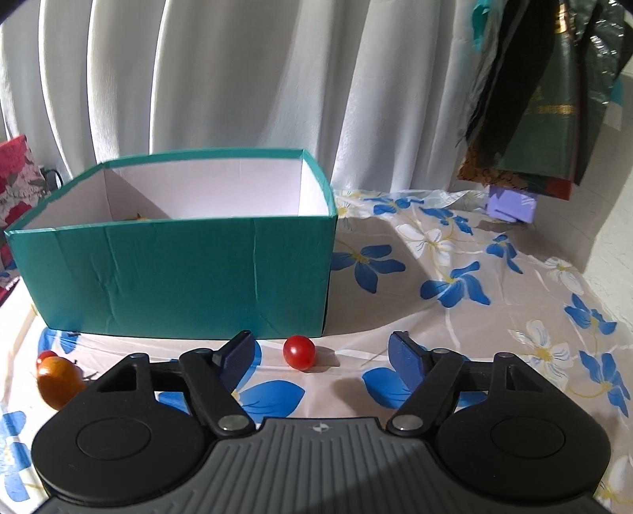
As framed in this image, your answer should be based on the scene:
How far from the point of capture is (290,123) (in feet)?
1.545

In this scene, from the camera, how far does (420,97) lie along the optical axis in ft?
1.425

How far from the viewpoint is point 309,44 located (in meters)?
0.384

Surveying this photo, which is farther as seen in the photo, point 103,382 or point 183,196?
point 183,196

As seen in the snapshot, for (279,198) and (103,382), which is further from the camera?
(279,198)

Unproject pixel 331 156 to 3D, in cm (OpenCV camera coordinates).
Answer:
(2.1, -20.0, 51.5)

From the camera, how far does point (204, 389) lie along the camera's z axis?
69mm

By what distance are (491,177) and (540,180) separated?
3.27 inches

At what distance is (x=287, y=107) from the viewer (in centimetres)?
45.3

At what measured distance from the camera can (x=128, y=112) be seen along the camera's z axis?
38.6 cm

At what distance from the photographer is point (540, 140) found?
0.247 metres

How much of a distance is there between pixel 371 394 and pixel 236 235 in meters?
0.145

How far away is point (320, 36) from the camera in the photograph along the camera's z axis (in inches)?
14.66

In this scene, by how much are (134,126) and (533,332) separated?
66.7 cm

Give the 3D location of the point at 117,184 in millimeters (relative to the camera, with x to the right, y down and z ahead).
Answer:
(-276, -111, 323)

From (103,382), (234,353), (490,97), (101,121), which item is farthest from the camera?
(101,121)

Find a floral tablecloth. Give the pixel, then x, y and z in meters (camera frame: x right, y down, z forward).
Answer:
[455,285], at (0.147, 0.021, 0.296)

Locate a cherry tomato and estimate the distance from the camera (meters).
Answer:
(300, 353), 0.205 meters

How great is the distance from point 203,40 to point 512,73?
1.473 ft
